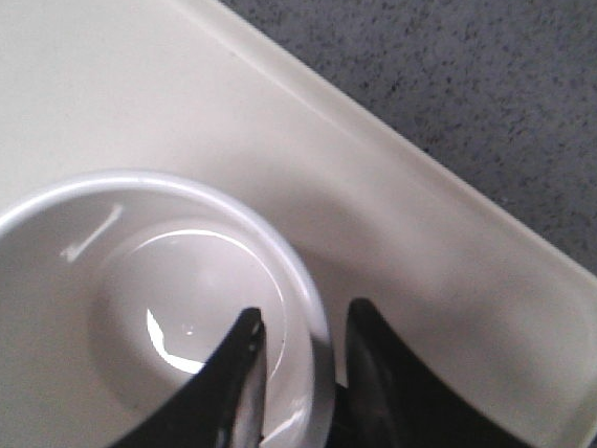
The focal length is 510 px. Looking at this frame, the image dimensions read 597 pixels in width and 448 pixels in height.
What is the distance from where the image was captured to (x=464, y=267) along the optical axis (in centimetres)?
20.9

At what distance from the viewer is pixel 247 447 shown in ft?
0.288

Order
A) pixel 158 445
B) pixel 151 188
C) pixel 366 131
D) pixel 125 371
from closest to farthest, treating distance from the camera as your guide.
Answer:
1. pixel 158 445
2. pixel 151 188
3. pixel 125 371
4. pixel 366 131

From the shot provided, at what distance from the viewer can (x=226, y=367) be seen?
0.088 metres

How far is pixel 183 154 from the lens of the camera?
20.9 cm

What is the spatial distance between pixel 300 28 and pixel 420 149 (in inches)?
2.83

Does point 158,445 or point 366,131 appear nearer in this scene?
point 158,445

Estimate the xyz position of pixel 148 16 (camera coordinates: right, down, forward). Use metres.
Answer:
(-0.062, -0.085, 0.210)

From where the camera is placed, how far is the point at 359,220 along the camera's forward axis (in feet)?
0.686

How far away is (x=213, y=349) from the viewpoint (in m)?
0.182

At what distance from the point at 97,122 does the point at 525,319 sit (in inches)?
7.43

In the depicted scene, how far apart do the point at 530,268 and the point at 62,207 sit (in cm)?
17.3

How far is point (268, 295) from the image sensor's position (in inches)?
7.01

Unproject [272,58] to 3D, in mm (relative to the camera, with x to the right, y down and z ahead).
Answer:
(-10, -67, 206)

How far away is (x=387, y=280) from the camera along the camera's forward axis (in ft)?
0.683

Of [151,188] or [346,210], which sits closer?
[151,188]

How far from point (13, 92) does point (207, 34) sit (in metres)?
0.081

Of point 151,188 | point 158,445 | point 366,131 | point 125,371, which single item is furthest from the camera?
point 366,131

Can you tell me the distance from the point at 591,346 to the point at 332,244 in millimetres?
110

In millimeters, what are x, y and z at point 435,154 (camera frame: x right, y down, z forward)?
(57, -29, 214)

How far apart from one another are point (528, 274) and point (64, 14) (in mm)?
216

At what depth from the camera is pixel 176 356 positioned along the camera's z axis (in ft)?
0.591

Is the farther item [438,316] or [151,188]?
[438,316]
